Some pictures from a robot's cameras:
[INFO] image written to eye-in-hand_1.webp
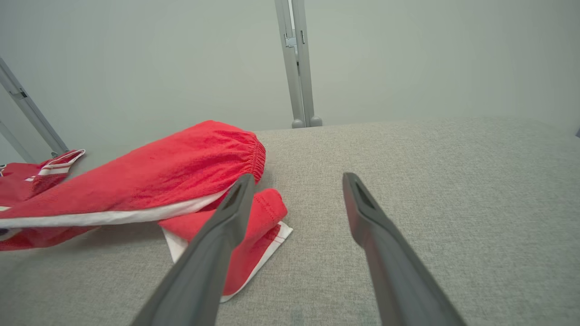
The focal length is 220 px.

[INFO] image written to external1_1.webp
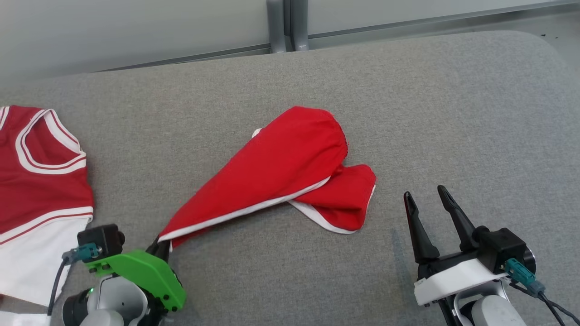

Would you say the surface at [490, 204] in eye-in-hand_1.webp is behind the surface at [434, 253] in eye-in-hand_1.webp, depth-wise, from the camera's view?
Yes
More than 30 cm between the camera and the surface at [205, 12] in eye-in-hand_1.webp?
Yes
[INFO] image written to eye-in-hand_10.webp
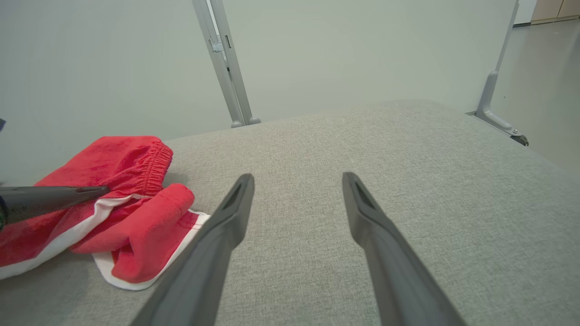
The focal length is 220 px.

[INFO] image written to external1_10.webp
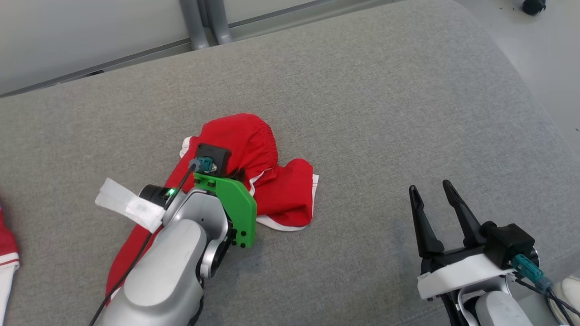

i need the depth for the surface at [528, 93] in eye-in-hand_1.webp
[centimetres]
61.7 cm
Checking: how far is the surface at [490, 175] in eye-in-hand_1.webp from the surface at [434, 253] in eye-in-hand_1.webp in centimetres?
14.3 cm
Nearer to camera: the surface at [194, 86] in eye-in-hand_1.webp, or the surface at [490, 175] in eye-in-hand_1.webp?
The surface at [490, 175] in eye-in-hand_1.webp
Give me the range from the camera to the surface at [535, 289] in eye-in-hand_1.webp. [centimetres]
15.1 cm
